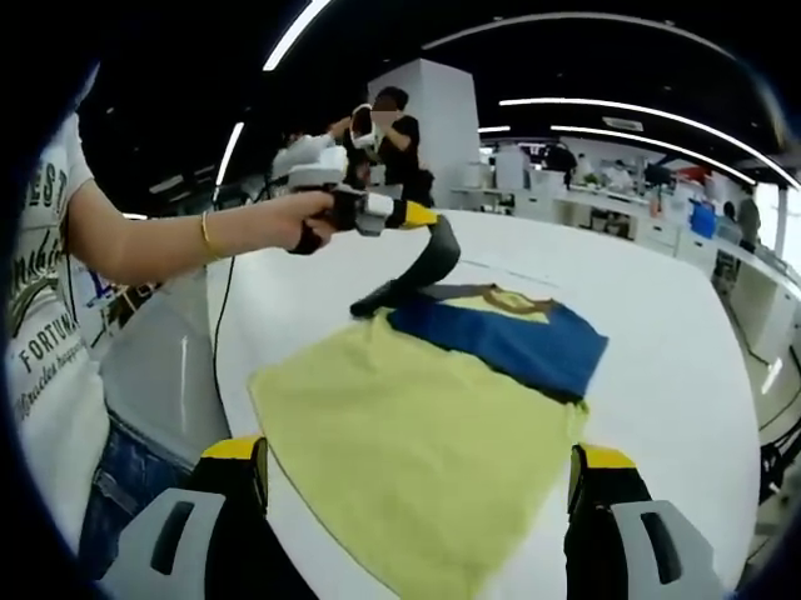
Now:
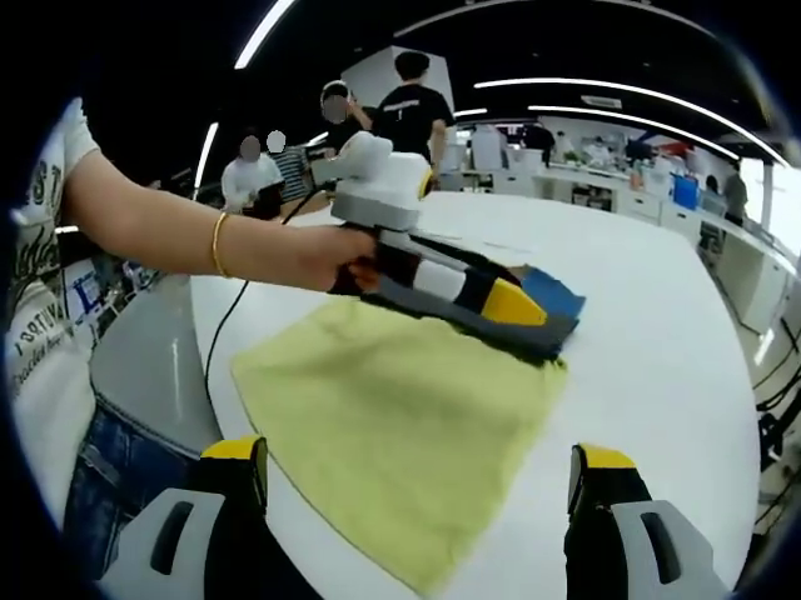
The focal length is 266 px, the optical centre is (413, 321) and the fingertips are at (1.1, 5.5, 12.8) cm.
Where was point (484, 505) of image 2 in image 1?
[505, 539]
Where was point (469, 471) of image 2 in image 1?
[493, 507]
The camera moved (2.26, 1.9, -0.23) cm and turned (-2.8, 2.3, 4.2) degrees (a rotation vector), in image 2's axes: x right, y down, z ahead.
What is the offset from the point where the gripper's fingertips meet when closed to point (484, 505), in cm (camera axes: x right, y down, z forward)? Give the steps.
Same point in image 1: (505, 539)
Lens distortion: too large to triangulate
Depth by eye ≈ 14.8 cm
Right of the camera ≈ 5.0 cm
Down from the camera ≈ 12.9 cm
From the fingertips = (right, down, depth) - fingertips = (5.0, 12.9, 14.8) - (1.1, 5.5, 12.8) = (3.9, 7.4, 2.0) cm
If I closed now, would that point be between the fingertips? no
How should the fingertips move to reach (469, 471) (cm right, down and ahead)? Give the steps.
Same point in image 1: (493, 507)
Lens distortion: too large to triangulate
Depth by eye ≈ 17.2 cm
Right of the camera ≈ 4.2 cm
Down from the camera ≈ 11.2 cm
From the fingertips = (right, down, depth) - fingertips = (4.2, 11.2, 17.2) - (1.1, 5.5, 12.8) = (3.1, 5.7, 4.4) cm
If I closed now, would that point be between the fingertips? no
